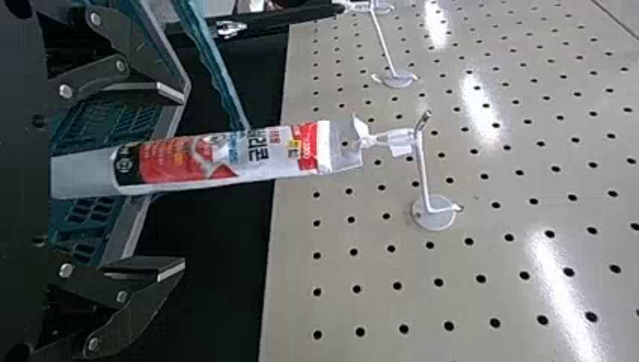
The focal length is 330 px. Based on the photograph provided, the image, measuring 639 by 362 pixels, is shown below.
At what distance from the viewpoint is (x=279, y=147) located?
200 mm

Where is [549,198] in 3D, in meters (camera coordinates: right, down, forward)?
(0.176, 0.015, 0.255)

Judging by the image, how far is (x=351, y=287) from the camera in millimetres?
237

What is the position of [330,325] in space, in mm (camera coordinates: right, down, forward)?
(4, 99, 223)

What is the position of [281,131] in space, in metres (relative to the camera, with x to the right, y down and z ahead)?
(-0.028, -0.030, 0.208)

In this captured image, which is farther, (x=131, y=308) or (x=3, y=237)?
(x=131, y=308)

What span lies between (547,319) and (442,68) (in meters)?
0.27

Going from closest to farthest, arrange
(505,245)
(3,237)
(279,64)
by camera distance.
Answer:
1. (3,237)
2. (505,245)
3. (279,64)

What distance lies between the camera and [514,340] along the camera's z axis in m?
0.20

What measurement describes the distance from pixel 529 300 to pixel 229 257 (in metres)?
0.24

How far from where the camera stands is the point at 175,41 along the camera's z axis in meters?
0.54

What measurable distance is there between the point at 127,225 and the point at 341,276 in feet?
0.62

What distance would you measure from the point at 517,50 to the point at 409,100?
5.84 inches

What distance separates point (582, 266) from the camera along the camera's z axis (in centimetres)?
22.1

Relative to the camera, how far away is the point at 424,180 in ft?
0.78

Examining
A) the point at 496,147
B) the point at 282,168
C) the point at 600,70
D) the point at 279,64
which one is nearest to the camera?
the point at 282,168

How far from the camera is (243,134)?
0.689 feet

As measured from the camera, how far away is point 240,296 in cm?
28.1

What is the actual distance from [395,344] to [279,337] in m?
0.08

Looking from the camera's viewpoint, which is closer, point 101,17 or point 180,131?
point 101,17

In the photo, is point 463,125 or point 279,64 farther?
point 279,64

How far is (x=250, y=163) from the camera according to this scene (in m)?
0.20
